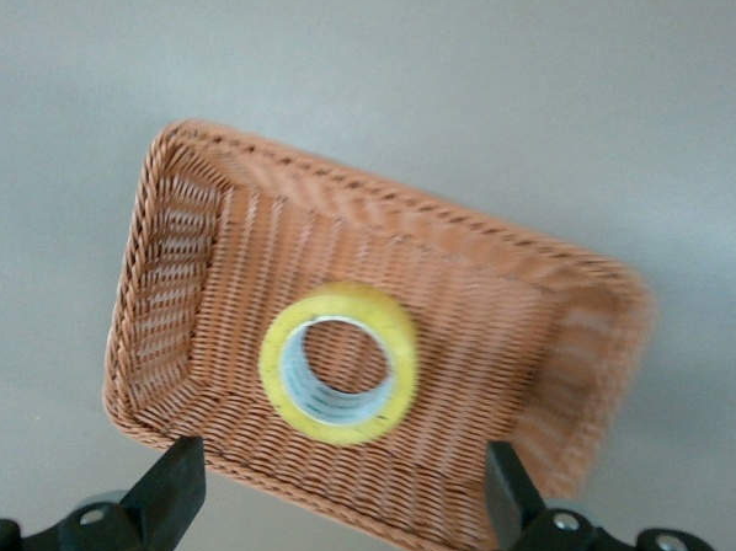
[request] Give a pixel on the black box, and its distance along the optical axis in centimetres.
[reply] The camera can't see the black box from here.
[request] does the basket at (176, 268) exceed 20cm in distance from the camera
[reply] Yes.
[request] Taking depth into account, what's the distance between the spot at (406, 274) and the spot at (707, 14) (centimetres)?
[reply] My estimate is 26.2cm.
